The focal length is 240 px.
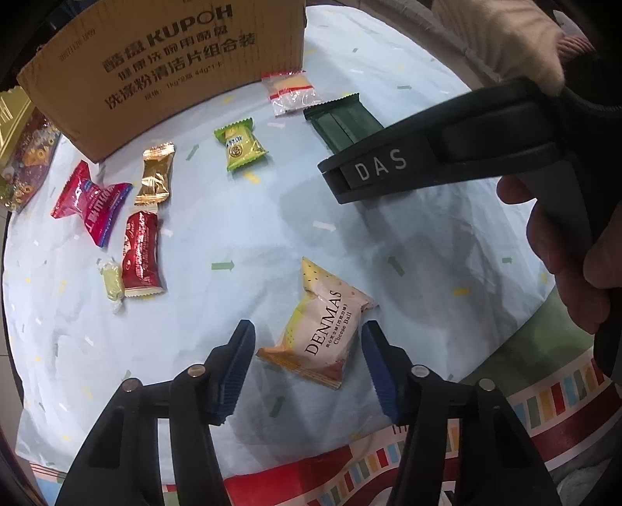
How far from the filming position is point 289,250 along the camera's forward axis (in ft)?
0.478

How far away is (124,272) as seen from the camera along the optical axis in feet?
0.404

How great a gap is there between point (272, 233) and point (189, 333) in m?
0.083

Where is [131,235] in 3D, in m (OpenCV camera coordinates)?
(-0.117, -0.019, 0.127)

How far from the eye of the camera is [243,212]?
0.150 m

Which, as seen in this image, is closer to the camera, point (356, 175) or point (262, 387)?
point (356, 175)

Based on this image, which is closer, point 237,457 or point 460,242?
point 237,457

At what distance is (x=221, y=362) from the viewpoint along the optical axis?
0.270ft

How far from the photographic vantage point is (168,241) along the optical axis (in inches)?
5.66

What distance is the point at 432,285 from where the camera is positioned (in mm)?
144

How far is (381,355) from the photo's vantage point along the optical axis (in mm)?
87

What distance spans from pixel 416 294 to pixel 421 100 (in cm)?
19.4

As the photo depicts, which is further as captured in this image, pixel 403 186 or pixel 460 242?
pixel 460 242

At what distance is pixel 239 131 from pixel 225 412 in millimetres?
169

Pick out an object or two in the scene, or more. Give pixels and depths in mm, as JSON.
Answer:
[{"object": "cheese ball pack", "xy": [323, 331], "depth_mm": 111}]

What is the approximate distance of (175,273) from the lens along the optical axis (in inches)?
5.51

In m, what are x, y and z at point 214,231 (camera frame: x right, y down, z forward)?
(-0.061, -0.021, 0.146)
